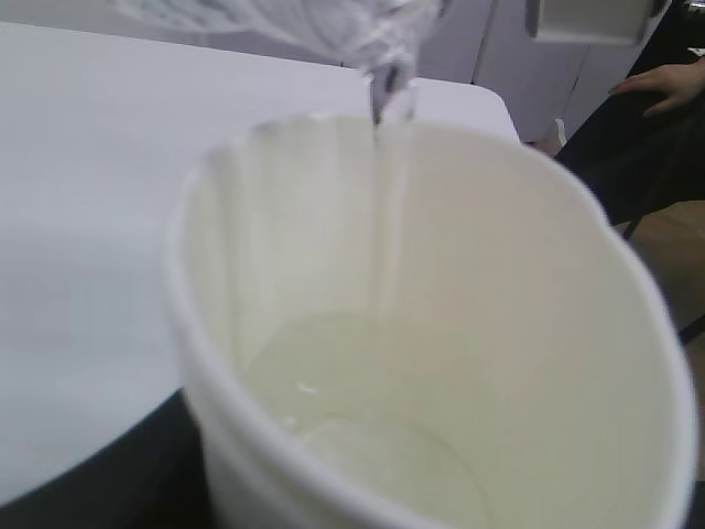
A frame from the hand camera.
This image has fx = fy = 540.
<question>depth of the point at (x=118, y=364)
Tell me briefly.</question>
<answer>22.9 cm from the camera.</answer>
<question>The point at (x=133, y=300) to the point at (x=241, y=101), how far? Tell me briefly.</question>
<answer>22.8 cm</answer>
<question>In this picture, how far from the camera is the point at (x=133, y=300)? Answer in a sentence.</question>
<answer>The point at (x=133, y=300) sits about 25.8 cm away.</answer>
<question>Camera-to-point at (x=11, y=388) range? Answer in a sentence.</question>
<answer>It's about 21.4 cm away.</answer>
